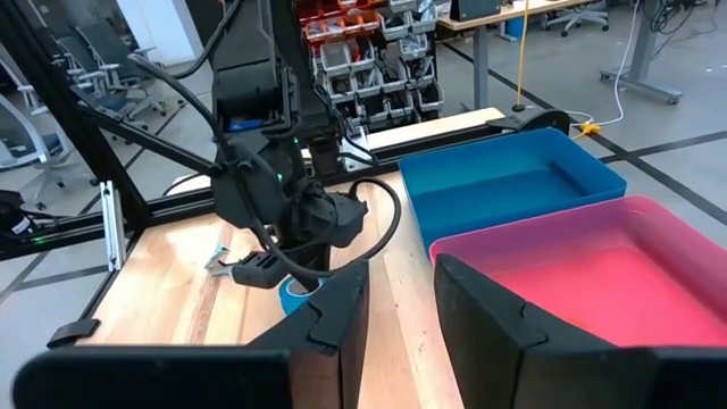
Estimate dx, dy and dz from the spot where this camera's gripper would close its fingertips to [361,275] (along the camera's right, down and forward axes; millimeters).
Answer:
(-11, -2, -22)

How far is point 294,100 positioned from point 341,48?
192.4cm

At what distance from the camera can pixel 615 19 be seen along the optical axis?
13.674ft

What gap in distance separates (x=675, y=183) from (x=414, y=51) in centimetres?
152.1

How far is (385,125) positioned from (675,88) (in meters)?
2.145

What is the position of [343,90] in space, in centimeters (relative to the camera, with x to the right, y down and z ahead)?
(-12.8, -70.1, 221.3)

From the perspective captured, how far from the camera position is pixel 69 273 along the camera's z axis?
2.003 metres

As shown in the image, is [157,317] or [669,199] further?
[669,199]

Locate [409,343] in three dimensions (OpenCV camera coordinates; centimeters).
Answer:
(4.8, 14.6, 38.9)

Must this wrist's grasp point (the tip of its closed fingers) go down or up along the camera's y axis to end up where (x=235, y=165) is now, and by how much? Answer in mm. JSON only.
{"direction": "up", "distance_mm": 53}

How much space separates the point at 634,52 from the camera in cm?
261.9

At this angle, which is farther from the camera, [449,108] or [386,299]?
[449,108]

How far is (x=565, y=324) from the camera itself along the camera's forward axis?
2.52 inches

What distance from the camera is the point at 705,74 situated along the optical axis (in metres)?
2.685

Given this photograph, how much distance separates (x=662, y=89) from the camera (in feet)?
8.314

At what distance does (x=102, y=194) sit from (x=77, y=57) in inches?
164.64

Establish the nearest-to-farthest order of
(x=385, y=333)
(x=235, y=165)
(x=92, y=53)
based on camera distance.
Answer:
(x=235, y=165) → (x=385, y=333) → (x=92, y=53)

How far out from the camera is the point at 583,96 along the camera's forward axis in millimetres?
2800

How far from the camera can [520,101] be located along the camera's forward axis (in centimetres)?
291.3

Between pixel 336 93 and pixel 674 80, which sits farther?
pixel 674 80

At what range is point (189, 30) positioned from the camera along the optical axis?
15.079 ft

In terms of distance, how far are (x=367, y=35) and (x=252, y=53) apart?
76.42 inches

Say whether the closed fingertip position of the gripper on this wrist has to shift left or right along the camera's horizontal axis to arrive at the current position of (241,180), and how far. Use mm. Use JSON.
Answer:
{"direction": "left", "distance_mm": 115}

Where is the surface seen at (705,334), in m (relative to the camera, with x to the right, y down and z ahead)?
(0.315, 0.118, 0.335)

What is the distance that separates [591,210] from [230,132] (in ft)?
1.317

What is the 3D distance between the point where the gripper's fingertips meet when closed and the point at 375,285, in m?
0.365

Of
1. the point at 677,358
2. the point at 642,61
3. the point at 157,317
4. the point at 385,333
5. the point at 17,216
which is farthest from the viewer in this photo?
the point at 642,61
